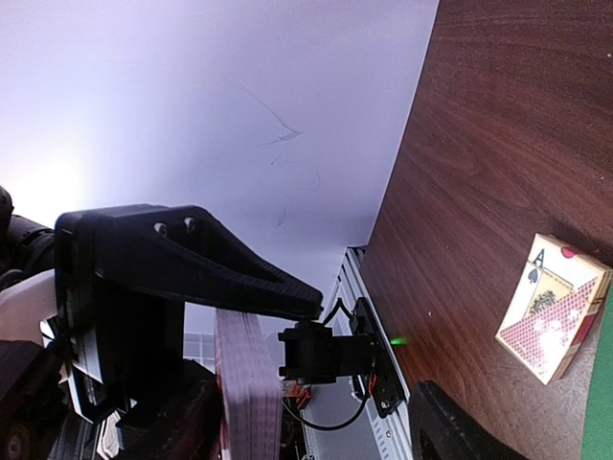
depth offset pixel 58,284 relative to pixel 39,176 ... -35 centimeters
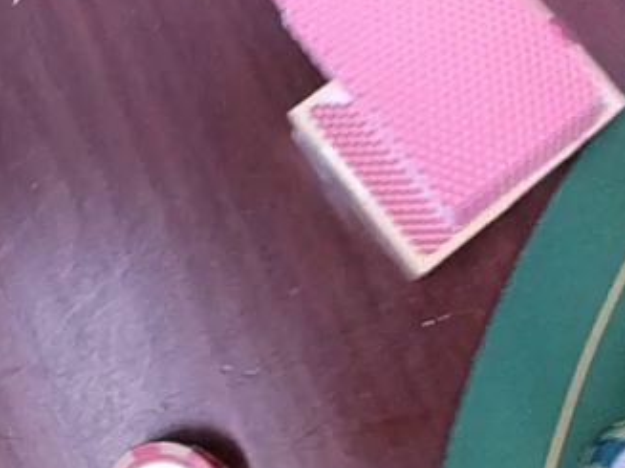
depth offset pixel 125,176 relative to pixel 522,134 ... 4 centimeters
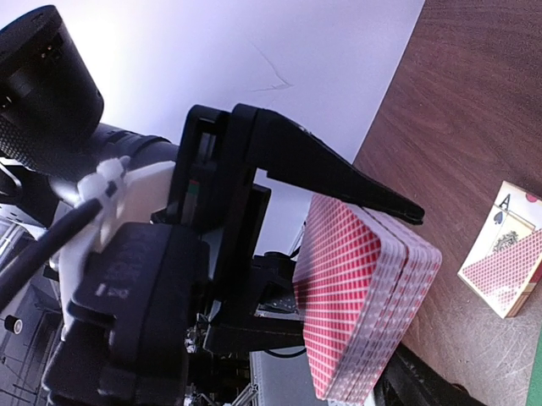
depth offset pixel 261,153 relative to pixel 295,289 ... -5 centimeters
